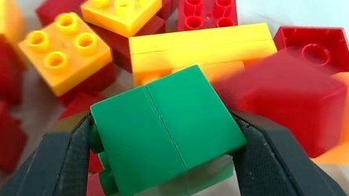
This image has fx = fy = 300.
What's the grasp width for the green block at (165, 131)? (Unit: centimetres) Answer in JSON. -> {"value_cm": 4.5}
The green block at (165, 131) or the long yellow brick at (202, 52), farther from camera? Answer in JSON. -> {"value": "long yellow brick"}
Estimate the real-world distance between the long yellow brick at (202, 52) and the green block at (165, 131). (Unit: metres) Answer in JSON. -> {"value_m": 0.056}
